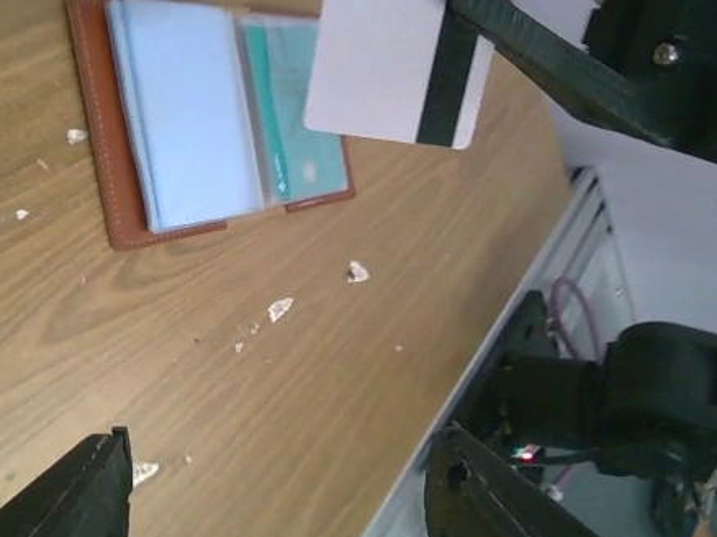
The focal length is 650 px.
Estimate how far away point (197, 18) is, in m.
0.29
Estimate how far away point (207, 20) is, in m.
0.29
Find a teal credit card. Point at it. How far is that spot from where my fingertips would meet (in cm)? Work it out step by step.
Where the fingertips would meet: at (277, 471), depth ≈ 9.5 cm
Teal credit card: at (305, 159), depth ≈ 33.2 cm
Ahead = object depth − fingertip depth = 33.2 − 9.5 = 23.7 cm
Right of the fingertips ≈ 1.6 cm
Down from the fingertips ≈ -7.6 cm
Straight-line distance = √(ahead² + right² + down²) = √(23.7² + 1.6² + (-7.6)²) = 24.9 cm
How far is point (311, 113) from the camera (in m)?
0.20
